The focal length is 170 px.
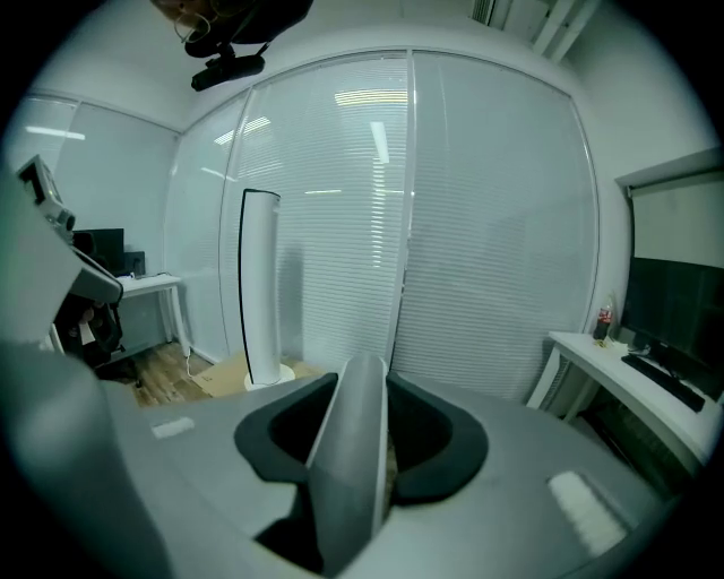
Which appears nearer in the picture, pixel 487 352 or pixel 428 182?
pixel 428 182

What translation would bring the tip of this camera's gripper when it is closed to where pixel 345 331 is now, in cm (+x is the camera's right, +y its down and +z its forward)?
(-8.1, 16.4, 75.8)

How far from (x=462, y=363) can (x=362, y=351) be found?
0.522m

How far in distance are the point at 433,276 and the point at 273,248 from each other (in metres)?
0.683

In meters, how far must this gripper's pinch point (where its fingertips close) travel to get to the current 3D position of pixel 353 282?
0.713

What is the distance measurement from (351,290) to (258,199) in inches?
21.61

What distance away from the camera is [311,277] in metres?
0.854

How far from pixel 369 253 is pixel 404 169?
1.408 ft

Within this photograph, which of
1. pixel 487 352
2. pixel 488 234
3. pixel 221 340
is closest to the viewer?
pixel 488 234

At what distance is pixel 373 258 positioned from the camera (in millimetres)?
774

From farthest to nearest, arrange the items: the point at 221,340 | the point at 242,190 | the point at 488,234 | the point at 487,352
the point at 221,340 > the point at 242,190 > the point at 487,352 > the point at 488,234

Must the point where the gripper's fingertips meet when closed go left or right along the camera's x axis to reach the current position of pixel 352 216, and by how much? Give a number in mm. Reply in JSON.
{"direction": "left", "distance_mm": 41}

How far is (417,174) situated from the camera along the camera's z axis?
2.184 feet

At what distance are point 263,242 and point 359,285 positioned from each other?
0.453m

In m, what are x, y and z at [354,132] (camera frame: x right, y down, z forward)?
(-0.040, -0.789, 0.679)

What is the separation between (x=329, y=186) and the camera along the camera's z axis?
0.754 m

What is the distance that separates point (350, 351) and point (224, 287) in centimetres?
95.2

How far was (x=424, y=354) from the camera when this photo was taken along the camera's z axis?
2.623 ft

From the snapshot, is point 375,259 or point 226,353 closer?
point 375,259

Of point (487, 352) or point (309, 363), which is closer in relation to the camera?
point (487, 352)

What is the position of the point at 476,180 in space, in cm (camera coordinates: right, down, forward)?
(51.7, -49.7, 61.1)

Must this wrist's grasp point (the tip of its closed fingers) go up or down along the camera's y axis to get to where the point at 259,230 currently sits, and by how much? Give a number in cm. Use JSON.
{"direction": "up", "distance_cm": 27.0}

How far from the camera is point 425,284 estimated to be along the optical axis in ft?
2.438

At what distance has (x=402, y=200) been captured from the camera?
70.3 cm

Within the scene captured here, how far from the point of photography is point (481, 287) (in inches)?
27.15

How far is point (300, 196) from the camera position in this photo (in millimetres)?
790

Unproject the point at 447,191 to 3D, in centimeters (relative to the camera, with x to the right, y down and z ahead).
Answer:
(37.6, -43.7, 65.3)
